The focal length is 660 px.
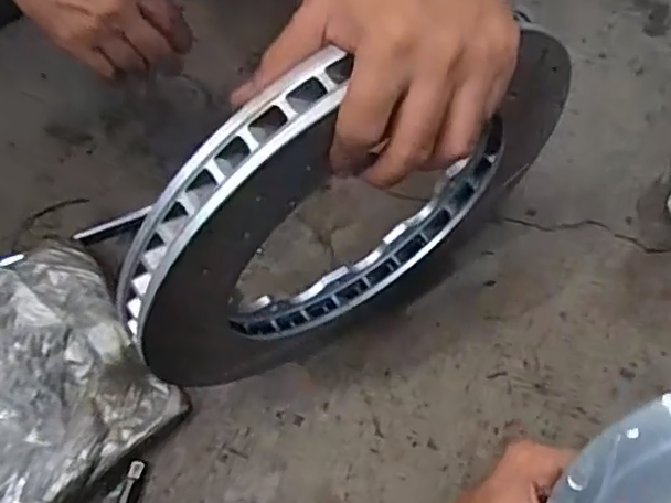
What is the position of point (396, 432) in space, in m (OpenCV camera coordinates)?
(0.061, 0.177, 0.635)

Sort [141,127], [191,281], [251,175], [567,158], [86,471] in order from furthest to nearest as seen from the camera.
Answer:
1. [141,127]
2. [567,158]
3. [86,471]
4. [191,281]
5. [251,175]

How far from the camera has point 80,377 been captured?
2.235 feet

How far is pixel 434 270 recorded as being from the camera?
2.214 ft

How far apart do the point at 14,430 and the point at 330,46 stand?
50.9 cm

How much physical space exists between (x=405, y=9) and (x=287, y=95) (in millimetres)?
74

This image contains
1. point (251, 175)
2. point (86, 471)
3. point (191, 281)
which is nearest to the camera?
point (251, 175)

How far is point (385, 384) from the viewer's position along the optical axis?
0.653 metres

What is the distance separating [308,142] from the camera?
0.349 meters

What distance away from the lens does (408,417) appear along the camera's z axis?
0.639 m

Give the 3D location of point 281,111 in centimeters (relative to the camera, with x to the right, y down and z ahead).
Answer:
(-2.6, -7.0, 34.0)

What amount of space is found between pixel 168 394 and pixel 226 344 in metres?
0.197

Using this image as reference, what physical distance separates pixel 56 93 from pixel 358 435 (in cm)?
57.2

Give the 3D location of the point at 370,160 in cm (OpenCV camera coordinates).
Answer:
(2.0, -4.9, 35.8)

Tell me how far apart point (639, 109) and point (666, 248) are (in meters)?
0.170

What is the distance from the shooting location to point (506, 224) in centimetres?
69.0

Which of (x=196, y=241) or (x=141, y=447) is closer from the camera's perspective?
(x=196, y=241)

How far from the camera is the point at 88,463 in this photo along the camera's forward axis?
62.8cm

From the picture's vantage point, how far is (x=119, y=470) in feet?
2.149

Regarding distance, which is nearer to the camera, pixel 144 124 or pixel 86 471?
pixel 86 471

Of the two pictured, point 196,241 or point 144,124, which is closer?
point 196,241

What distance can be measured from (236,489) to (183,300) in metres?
0.315

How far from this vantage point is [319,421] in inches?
25.64
